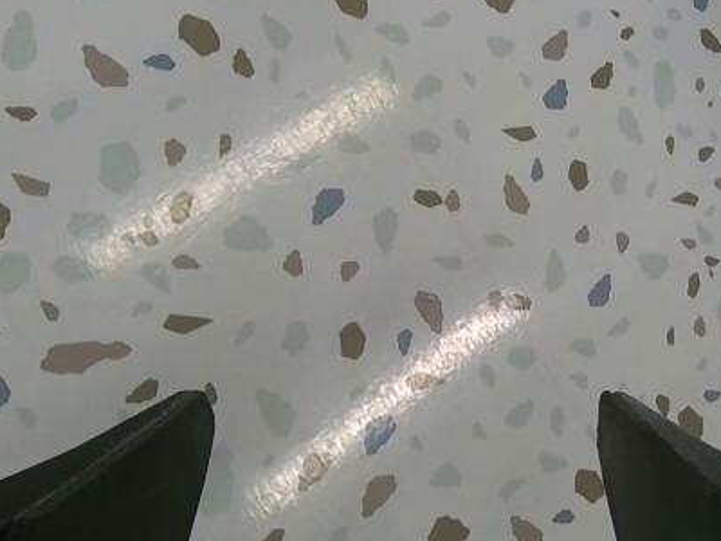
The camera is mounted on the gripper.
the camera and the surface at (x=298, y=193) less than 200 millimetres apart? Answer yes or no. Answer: No
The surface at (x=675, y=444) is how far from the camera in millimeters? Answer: 102 millimetres
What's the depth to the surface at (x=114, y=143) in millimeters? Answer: 293 millimetres
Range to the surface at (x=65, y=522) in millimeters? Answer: 92 millimetres
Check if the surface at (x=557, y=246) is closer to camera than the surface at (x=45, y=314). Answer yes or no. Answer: No
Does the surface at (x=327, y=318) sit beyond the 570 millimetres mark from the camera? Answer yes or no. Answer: No
